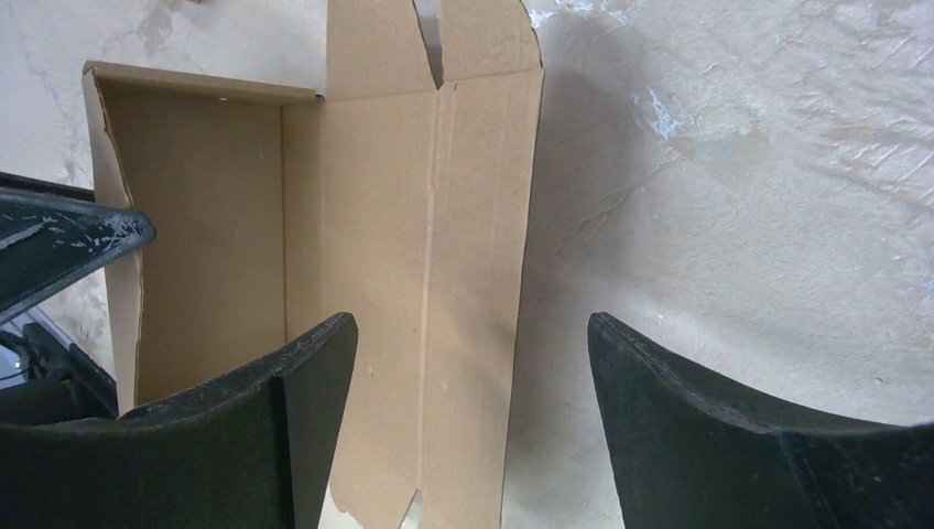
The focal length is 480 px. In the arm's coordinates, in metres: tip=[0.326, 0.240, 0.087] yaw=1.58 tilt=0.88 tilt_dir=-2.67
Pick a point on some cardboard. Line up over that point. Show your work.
Cardboard: at (335, 204)
Where the gripper would land: (552, 285)
Gap right in the picture ≈ -0.115 m
Gap up in the picture ≈ 0.036 m
Picture right, in the arm's axes = (cos(yaw), sin(yaw)) = (cos(1.58), sin(1.58)) = (-0.009, 1.000)
Picture up, in the arm's axes = (-sin(yaw), cos(yaw)) = (-1.000, -0.009)
Move = gap right × picture right + gap up × picture up = -0.115 × (-0.009, 1.000) + 0.036 × (-1.000, -0.009) = (-0.035, -0.115) m
Target = tip + move = (0.326, 0.240) + (-0.035, -0.115) = (0.291, 0.125) m
Distance to move = √((-0.035)² + (-0.115)²) = 0.120 m
Lined up already (within 0.02 m)? 0.120 ≥ 0.02, so no
